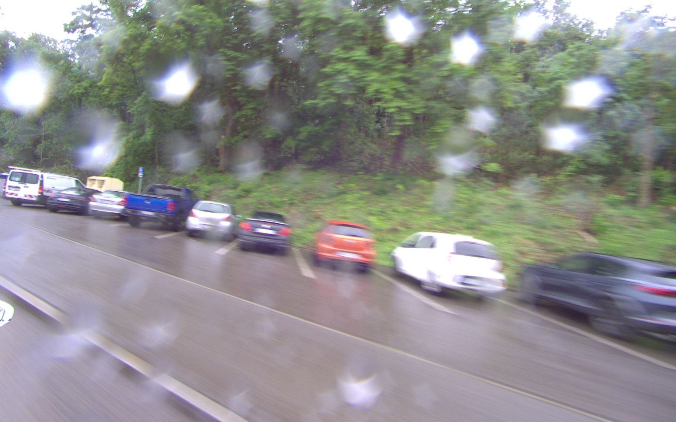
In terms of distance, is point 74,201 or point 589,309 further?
point 74,201

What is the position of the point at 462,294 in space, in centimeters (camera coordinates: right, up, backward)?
(290, -169, -824)

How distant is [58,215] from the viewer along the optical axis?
52.5 ft

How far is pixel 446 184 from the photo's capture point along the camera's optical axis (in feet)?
69.7

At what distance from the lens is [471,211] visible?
1694 cm

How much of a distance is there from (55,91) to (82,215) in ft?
77.9

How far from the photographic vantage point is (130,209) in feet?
46.8

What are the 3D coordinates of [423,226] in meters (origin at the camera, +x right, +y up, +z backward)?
(3.70, -0.27, -15.45)

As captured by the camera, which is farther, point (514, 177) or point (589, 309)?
point (514, 177)

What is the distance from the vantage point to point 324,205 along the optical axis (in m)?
19.4

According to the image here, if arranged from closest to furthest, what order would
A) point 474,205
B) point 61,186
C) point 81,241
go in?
point 81,241
point 474,205
point 61,186

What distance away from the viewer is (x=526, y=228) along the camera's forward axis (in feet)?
49.4

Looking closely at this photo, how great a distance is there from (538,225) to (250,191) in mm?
16158

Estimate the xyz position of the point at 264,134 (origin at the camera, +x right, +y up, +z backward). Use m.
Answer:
(-5.35, 5.91, -24.92)

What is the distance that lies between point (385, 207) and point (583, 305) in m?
10.9

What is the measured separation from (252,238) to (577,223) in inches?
548

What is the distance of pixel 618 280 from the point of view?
679 cm

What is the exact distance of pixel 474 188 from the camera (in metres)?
20.4

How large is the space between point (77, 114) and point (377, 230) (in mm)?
30528

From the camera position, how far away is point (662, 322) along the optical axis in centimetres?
593

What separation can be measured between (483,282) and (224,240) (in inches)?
402

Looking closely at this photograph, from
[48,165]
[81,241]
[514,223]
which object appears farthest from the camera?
[48,165]

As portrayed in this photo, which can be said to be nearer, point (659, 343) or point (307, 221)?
point (659, 343)
